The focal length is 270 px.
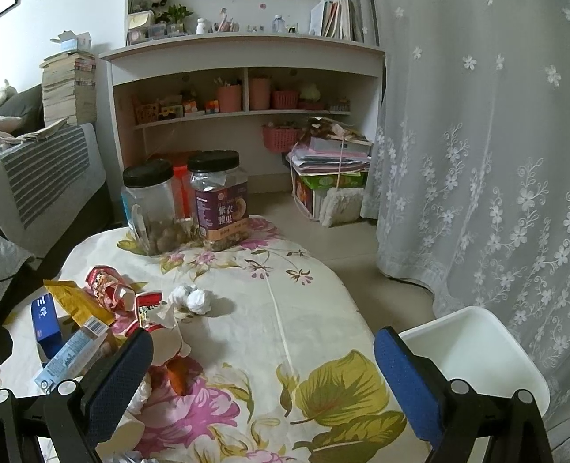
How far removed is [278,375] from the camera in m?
0.271

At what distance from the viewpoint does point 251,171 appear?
137.9 cm

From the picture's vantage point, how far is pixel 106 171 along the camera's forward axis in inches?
42.51

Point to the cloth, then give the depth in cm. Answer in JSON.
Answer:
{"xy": [331, 390], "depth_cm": 25.4}

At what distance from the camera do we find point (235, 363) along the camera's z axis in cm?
28.3

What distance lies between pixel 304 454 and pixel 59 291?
39.6 cm

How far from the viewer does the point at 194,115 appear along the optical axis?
3.369 feet

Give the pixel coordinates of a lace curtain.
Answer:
[508, 144]

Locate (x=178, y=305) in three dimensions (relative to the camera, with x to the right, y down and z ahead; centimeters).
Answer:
(-14.5, 10.0, 34.2)

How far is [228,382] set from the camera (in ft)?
0.852

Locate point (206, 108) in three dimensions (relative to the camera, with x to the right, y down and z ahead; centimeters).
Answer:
(-32.6, -53.7, 105.8)

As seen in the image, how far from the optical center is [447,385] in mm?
64

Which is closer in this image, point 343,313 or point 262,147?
point 343,313

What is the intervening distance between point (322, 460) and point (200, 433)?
0.121 m

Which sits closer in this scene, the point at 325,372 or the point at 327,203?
the point at 325,372

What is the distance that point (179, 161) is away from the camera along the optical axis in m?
1.012

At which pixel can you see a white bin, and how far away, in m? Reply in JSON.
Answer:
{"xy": [473, 359], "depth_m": 0.355}

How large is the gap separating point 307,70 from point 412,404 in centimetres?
137.2

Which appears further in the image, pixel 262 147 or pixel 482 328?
pixel 262 147

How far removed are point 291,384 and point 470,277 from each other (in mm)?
492
